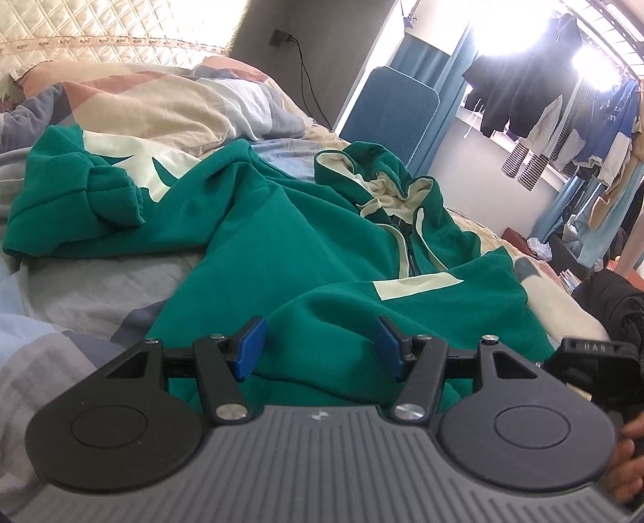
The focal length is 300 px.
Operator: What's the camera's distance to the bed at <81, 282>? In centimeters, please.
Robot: 18.4 centimeters from the camera.
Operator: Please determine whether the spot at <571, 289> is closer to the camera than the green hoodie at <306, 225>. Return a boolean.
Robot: False
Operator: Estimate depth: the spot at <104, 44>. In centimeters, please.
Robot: Around 48.6 centimeters.
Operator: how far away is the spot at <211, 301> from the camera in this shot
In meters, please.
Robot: Depth: 0.193 meters.
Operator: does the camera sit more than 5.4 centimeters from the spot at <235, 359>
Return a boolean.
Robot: True
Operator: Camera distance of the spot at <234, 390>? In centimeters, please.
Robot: It's roughly 6.8 centimeters from the lens.
